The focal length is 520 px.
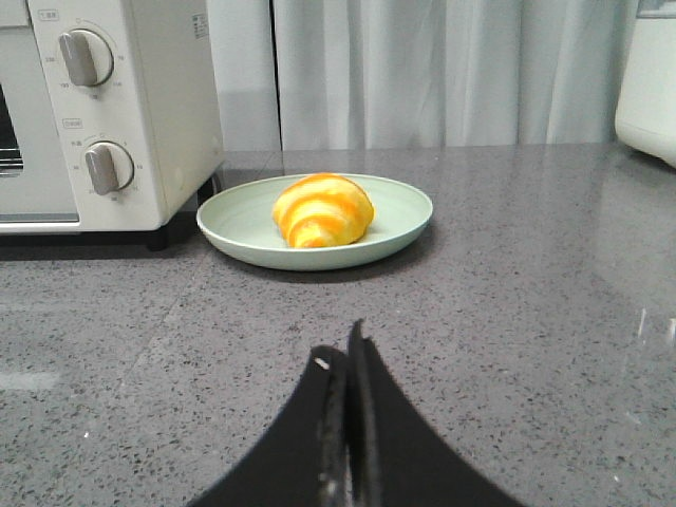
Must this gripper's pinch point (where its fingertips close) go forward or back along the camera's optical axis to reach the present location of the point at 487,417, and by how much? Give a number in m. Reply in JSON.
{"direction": "forward", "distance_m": 0.122}

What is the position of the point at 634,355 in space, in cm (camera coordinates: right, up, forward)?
(15.9, -6.1, 27.9)

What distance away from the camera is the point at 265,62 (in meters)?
0.710

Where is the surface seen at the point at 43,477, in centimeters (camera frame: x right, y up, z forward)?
(-11.9, -9.7, 21.5)

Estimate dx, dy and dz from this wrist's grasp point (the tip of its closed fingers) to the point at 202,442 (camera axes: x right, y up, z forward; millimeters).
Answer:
(-61, -56, 114)

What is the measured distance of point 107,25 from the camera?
13.44 inches

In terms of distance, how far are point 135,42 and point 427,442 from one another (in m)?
0.355

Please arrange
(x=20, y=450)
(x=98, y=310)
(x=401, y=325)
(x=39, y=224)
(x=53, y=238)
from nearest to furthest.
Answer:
(x=20, y=450)
(x=401, y=325)
(x=98, y=310)
(x=39, y=224)
(x=53, y=238)

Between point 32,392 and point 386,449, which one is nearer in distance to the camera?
point 386,449

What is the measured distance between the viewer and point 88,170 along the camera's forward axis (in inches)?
14.21

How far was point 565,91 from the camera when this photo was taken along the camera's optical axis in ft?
2.329

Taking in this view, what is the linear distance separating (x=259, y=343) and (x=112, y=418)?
8.5cm

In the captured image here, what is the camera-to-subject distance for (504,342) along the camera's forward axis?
0.962ft

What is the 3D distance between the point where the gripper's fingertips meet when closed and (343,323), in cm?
20.1

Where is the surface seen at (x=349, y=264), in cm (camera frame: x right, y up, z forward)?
(1.0, -1.7, 36.8)

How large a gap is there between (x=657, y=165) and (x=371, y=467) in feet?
2.237

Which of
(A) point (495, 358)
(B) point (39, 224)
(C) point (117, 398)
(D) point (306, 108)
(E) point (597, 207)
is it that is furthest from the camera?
(D) point (306, 108)

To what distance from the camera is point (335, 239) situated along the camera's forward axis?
1.273ft

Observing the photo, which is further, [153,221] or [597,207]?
[597,207]

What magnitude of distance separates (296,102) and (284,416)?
2.242 feet

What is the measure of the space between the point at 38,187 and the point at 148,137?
3.78 inches

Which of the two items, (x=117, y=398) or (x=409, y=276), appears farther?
(x=409, y=276)

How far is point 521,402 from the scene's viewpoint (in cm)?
24.7

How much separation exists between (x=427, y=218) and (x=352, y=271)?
0.242 ft

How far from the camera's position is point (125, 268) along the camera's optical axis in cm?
39.9

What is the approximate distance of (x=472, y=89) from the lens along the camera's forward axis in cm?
70.5

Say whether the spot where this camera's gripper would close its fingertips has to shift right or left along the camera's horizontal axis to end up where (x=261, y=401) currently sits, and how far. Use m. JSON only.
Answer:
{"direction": "left", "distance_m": 0.039}
